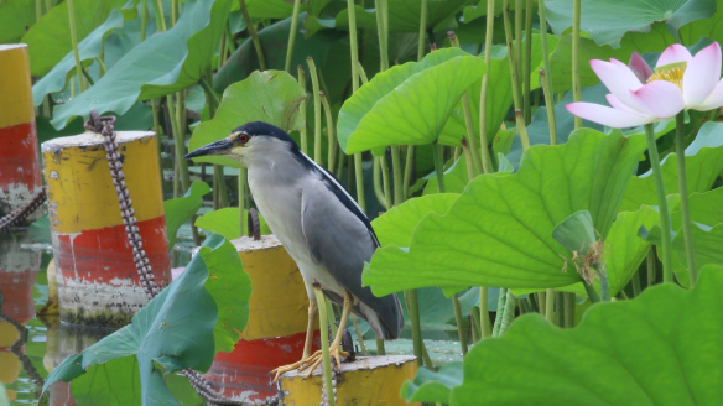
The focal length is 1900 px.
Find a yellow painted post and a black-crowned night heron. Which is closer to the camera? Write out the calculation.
Yellow painted post: at (100, 225), depth ≈ 384.3 cm
Black-crowned night heron: at (311, 227), depth ≈ 326.6 cm
Compare the depths: 326.6 < 384.3
Closer to the camera: black-crowned night heron
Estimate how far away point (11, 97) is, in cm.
462.7
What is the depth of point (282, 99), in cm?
362.0
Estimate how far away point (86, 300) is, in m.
3.913
